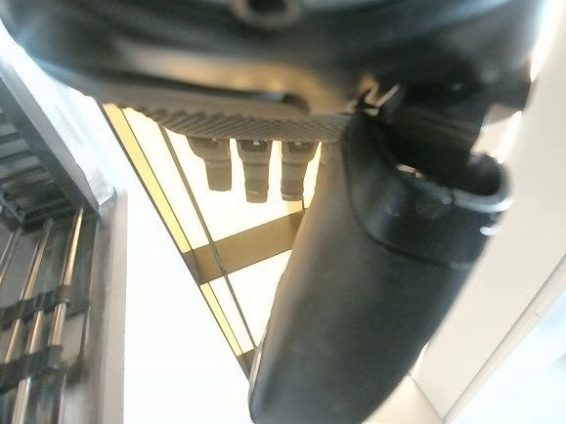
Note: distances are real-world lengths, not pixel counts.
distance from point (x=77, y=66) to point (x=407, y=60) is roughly 5.6 centimeters
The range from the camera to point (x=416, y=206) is 4.9 centimeters.
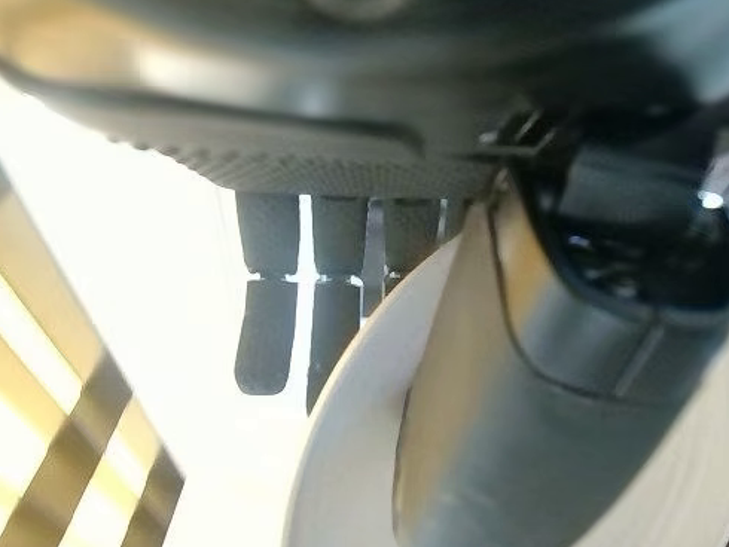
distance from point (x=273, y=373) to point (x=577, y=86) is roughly 10.2 centimeters
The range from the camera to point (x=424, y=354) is 9.1 centimeters.
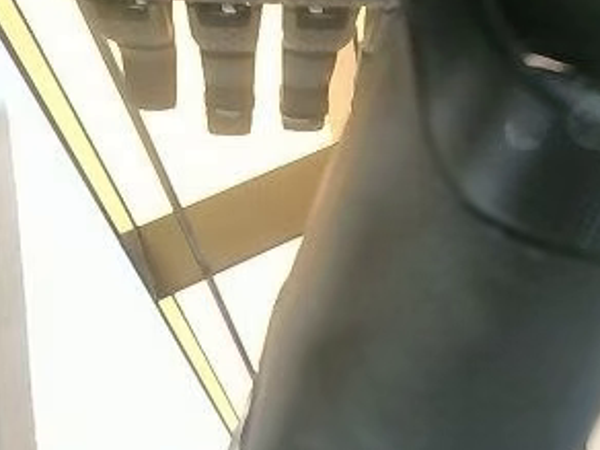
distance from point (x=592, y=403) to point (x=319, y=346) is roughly 2.9 centimeters
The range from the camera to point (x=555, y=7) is 5.4 centimeters.
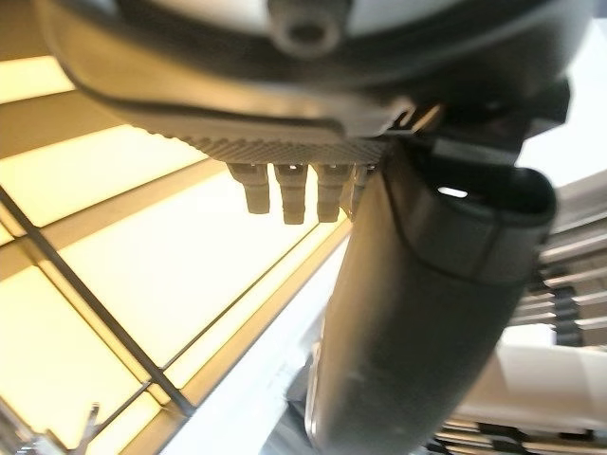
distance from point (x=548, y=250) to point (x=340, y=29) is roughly 33.3 centimeters
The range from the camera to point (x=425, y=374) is 7.0 centimeters.
